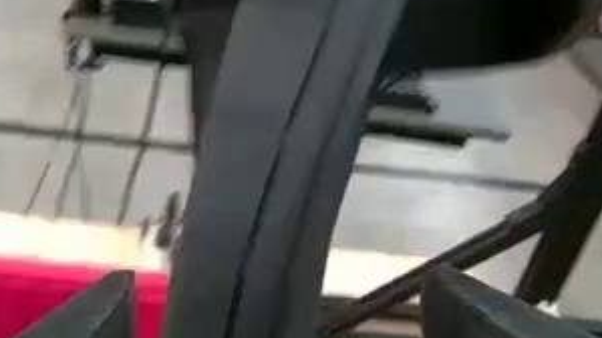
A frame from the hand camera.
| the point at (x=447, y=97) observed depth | 4.0 feet |
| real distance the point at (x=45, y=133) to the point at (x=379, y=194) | 4.5 feet |
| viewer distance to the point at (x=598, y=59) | 13.7 feet |
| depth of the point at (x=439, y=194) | 8.8 feet |
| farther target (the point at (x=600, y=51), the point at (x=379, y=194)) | the point at (x=600, y=51) |
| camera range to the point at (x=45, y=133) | 8.4 feet |
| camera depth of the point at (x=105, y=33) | 3.6 feet |
